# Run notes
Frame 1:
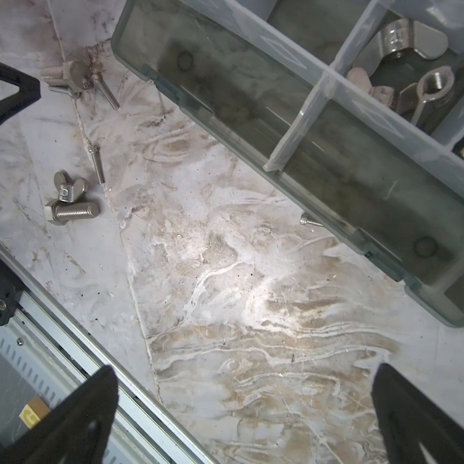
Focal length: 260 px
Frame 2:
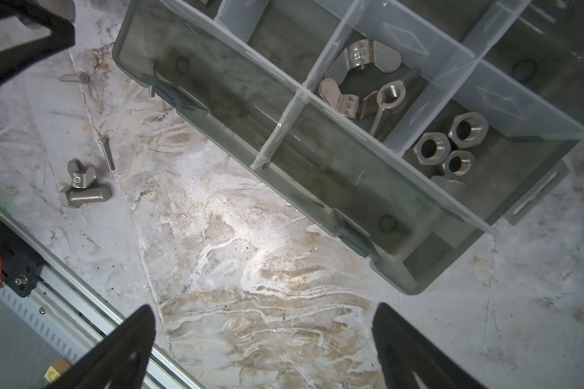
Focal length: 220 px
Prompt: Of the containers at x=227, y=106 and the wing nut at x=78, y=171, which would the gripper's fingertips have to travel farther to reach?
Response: the wing nut

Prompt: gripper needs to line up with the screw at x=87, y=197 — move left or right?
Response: left

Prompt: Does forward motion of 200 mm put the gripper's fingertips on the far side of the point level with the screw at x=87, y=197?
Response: yep

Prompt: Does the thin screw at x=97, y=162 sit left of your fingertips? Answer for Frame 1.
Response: yep

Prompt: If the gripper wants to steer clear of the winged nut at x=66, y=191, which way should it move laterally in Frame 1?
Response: right

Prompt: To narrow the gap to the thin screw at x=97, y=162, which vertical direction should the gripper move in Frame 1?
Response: up

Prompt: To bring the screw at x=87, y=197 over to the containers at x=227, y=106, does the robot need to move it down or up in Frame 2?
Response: up

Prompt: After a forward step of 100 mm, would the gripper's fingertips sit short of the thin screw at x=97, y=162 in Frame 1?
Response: yep

